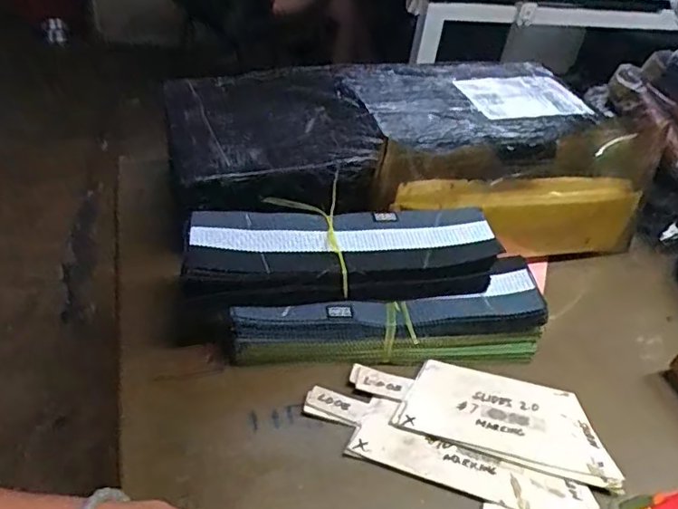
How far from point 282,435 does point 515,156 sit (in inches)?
14.09

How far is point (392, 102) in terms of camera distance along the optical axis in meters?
0.655

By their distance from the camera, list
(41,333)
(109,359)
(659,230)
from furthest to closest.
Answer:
(41,333) → (109,359) → (659,230)

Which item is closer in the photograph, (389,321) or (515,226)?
(389,321)

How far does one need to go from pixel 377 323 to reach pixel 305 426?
106mm

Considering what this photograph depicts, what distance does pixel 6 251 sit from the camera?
182.1 centimetres

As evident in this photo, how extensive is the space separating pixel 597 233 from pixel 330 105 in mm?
338

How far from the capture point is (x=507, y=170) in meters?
0.600

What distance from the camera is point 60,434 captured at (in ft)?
3.789

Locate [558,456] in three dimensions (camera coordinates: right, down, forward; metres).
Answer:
(0.182, 0.167, 0.475)

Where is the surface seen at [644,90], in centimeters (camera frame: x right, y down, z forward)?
(41.0, -22.0, 76.6)

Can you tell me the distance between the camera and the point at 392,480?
1.472 feet

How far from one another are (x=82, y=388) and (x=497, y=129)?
1.025 meters

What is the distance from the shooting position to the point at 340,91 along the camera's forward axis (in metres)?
0.682

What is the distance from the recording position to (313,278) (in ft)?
1.580

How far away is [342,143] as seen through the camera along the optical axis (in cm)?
60.7

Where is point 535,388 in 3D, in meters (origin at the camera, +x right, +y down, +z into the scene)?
(0.179, 0.123, 0.522)

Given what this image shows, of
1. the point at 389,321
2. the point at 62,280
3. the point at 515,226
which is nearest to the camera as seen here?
the point at 389,321

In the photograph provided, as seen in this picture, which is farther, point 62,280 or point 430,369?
point 62,280

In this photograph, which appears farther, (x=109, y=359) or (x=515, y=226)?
(x=109, y=359)

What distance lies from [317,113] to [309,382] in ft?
0.995

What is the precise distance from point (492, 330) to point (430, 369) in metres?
0.068

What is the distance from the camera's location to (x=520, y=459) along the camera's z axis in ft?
1.542
